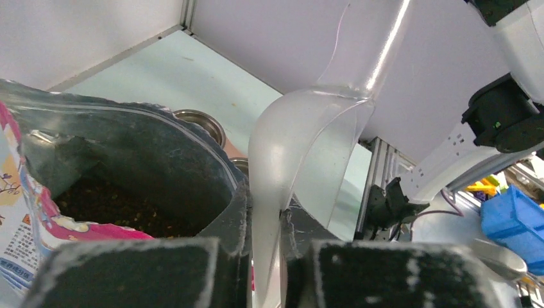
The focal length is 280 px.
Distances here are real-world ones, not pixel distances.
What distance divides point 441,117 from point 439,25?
0.844ft

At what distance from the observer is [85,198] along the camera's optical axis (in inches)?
14.58

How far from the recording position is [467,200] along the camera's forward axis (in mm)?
919

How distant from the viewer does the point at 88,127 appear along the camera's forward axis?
257 mm

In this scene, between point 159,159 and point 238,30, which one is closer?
point 159,159

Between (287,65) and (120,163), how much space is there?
63.7cm

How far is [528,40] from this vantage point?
0.28m

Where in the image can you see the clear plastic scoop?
[301, 141]

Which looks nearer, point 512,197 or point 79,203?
point 79,203

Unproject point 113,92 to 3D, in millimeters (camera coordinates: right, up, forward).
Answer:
(-359, 139, 613)

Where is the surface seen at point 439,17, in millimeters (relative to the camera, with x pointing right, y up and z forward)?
(388, 323, 641)

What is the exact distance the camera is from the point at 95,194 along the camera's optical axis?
378 mm

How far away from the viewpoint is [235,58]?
916mm

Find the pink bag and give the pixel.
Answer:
(35, 213)

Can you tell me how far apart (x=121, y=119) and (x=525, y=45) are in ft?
1.35

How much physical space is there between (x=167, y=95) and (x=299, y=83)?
0.41m

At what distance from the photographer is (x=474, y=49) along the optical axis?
0.65 meters

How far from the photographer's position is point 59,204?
0.35 metres

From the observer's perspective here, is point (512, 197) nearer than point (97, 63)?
No
